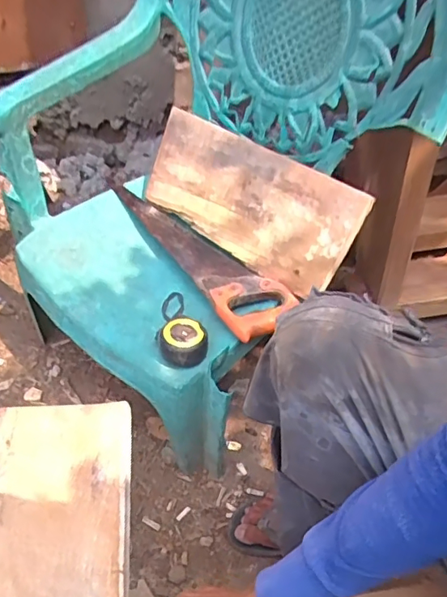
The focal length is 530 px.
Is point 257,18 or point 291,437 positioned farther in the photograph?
point 257,18

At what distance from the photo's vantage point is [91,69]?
0.883 metres

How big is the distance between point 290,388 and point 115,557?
0.935 ft

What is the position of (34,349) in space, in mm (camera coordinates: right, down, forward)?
(-367, 112, 1060)

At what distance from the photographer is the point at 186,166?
36.99 inches

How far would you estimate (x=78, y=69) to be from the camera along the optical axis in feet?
2.859

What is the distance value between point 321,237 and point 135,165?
70.7 cm

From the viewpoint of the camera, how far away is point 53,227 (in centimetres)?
91.3

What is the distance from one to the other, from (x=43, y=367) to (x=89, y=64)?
20.05 inches

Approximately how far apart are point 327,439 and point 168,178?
0.579 meters

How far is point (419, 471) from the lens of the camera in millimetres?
386

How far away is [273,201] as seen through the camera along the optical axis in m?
0.875

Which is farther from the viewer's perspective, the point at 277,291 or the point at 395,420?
the point at 277,291

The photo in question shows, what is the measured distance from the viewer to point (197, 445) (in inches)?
33.44

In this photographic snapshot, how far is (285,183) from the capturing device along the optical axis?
864 mm

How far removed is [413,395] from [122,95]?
3.349 feet

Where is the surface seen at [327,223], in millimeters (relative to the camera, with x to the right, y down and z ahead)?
(156, -97, 840)

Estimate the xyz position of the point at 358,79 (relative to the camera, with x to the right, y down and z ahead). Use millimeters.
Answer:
(182, -274, 799)

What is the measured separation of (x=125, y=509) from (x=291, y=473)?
20.7 cm

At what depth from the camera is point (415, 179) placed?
118.7 cm

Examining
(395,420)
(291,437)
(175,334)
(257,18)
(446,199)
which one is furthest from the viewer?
(446,199)

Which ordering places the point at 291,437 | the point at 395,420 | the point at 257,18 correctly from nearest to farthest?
the point at 395,420, the point at 291,437, the point at 257,18

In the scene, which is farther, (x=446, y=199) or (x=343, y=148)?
(x=446, y=199)
